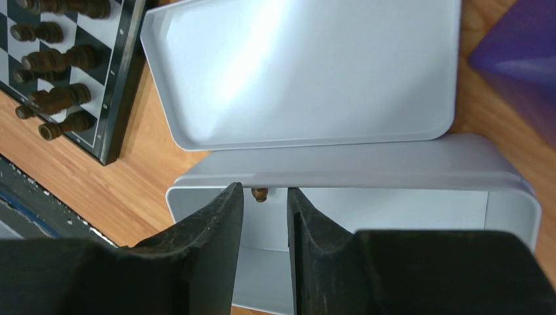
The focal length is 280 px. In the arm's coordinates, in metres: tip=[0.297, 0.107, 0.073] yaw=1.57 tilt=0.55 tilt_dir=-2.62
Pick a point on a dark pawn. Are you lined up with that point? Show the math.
Dark pawn: at (78, 123)
Going straight down, the gripper lands at: (267, 185)
Error right in the picture ≈ -0.176 m
Error up in the picture ≈ 0.012 m
Picture right, in the arm's axes = (cos(yaw), sin(yaw)) = (cos(1.57), sin(1.57)) = (0.001, 1.000)
Picture up, in the arm's axes = (-sin(yaw), cos(yaw)) = (-1.000, 0.001)
Move = error right × picture right + error up × picture up = -0.176 × (0.001, 1.000) + 0.012 × (-1.000, 0.001) = (-0.012, -0.176) m
Target = tip + move = (0.297, 0.107) + (-0.012, -0.176) = (0.285, -0.069) m
Distance to move = √((-0.012)² + (-0.176)²) = 0.176 m
Lined up (within 0.02 m)? 0.176 ≥ 0.02, so no
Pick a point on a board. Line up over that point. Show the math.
Board: at (109, 34)
Going straight down, the gripper lands at: (267, 185)
Error right in the picture ≈ -0.128 m
Error up in the picture ≈ 0.078 m
Picture right, in the arm's axes = (cos(yaw), sin(yaw)) = (cos(1.57), sin(1.57)) = (0.001, 1.000)
Picture up, in the arm's axes = (-sin(yaw), cos(yaw)) = (-1.000, 0.001)
Move = error right × picture right + error up × picture up = -0.128 × (0.001, 1.000) + 0.078 × (-1.000, 0.001) = (-0.078, -0.128) m
Target = tip + move = (0.297, 0.107) + (-0.078, -0.128) = (0.219, -0.021) m
Distance to move = √((-0.078)² + (-0.128)²) = 0.150 m
Already lined up (within 0.02 m)? 0.150 ≥ 0.02, so no
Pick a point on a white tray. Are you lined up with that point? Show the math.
White tray: at (282, 72)
Going straight down, the gripper lands at: (267, 185)
Error right in the picture ≈ -0.006 m, ignoring height (the point only appears right of the landing spot because of the viewpoint)
Error up in the picture ≈ 0.054 m
Picture right, in the arm's axes = (cos(yaw), sin(yaw)) = (cos(1.57), sin(1.57)) = (0.001, 1.000)
Picture up, in the arm's axes = (-sin(yaw), cos(yaw)) = (-1.000, 0.001)
Move = error right × picture right + error up × picture up = -0.006 × (0.001, 1.000) + 0.054 × (-1.000, 0.001) = (-0.054, -0.006) m
Target = tip + move = (0.297, 0.107) + (-0.054, -0.006) = (0.243, 0.101) m
Distance to move = √((-0.054)² + (-0.006)²) = 0.054 m
Lined up (within 0.02 m)? 0.054 ≥ 0.02, so no
